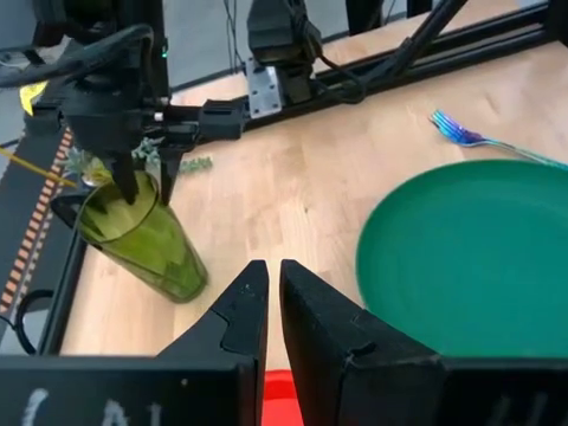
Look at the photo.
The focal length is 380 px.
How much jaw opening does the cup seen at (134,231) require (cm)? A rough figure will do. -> I'd say 7cm.
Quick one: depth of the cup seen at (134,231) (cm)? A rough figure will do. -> Approximately 35cm.
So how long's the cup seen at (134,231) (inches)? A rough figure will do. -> I'd put the cup seen at (134,231) at 7in.
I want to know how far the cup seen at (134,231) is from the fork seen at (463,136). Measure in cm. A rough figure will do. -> My estimate is 41cm.
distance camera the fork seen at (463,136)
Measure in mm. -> Close to 473mm.
